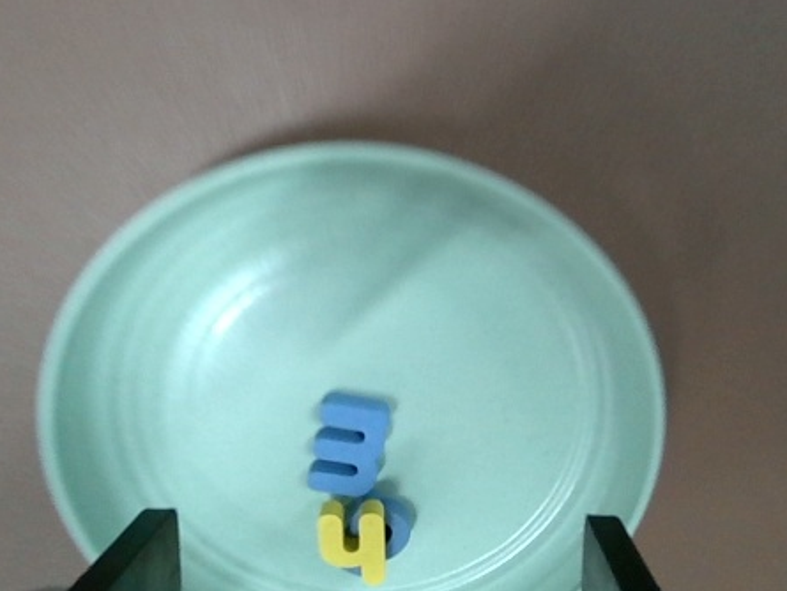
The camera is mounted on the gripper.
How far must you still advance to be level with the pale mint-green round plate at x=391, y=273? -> 6.3 centimetres
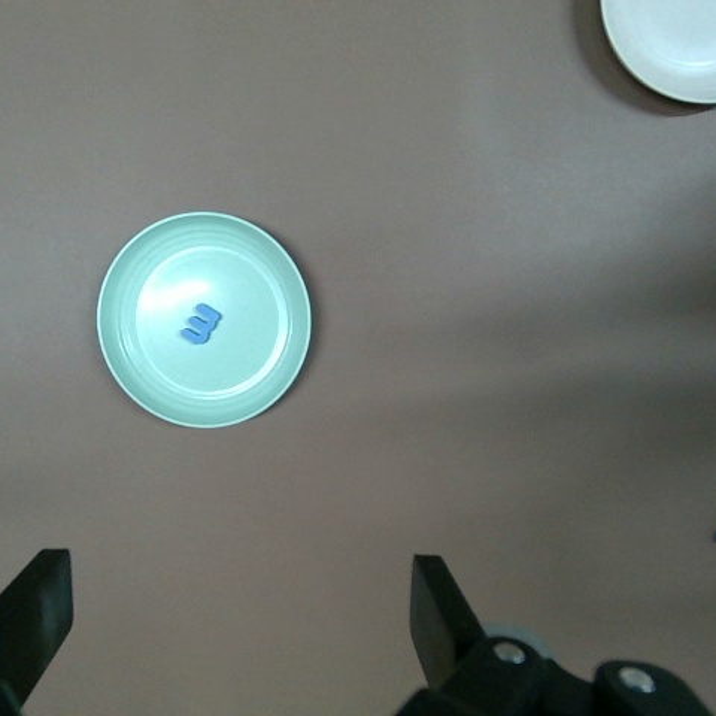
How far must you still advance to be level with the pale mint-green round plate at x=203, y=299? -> 39.9 centimetres
